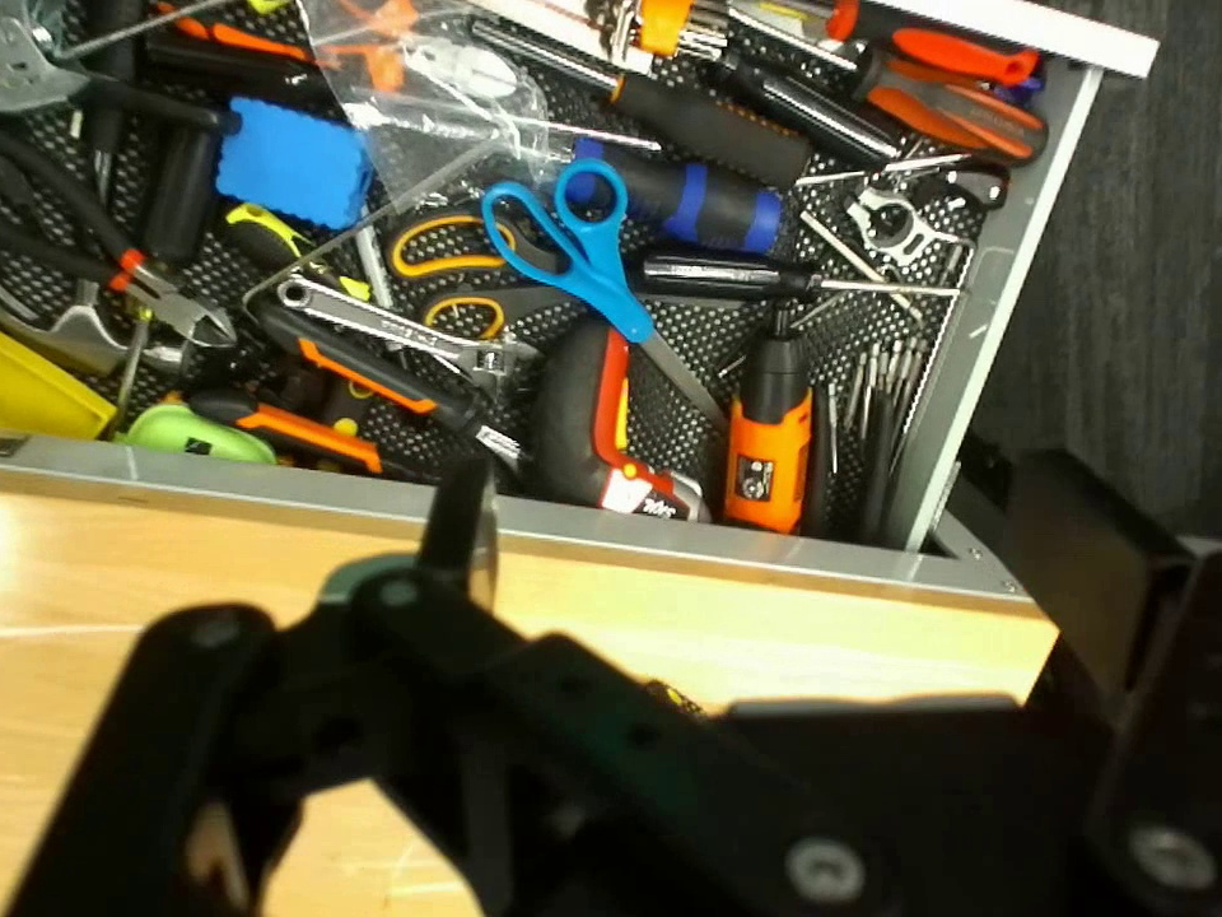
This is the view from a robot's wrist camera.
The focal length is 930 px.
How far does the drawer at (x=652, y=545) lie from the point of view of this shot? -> About 532 mm from the camera.
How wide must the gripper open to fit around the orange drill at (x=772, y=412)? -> Around 49 mm, I'd say.
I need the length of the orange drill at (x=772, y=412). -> Roughly 136 mm.
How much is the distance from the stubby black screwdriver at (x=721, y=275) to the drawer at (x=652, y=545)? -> Estimated: 162 mm.
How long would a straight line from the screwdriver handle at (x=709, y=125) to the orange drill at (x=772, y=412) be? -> Straight line: 169 mm.
